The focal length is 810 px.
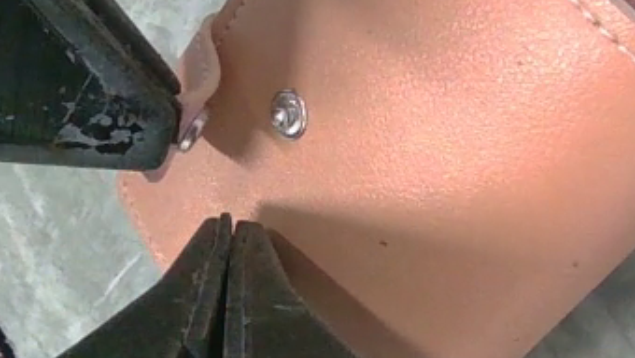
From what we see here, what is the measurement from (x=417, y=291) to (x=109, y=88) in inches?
2.22

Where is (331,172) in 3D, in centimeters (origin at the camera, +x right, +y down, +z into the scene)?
(0.2, -0.1, 13.3)

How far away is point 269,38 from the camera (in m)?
0.139

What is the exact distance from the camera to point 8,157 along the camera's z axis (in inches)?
4.82

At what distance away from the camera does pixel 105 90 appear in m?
0.121

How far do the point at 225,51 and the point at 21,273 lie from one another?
147 millimetres

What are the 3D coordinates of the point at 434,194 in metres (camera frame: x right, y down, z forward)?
(0.017, 0.002, 0.121)

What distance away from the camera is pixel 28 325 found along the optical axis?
0.259 meters

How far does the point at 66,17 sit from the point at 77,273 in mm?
140

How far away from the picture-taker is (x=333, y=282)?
13.7 centimetres

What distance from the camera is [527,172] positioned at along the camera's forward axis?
0.365 ft

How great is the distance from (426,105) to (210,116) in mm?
47

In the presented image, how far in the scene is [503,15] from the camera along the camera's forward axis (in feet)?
0.359

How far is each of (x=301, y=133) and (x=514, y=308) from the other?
4.4 centimetres

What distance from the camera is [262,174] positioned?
143 millimetres

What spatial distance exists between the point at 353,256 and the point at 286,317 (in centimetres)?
3.8

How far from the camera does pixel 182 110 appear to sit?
0.431ft

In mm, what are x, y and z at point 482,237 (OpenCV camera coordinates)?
(23, 8, 118)
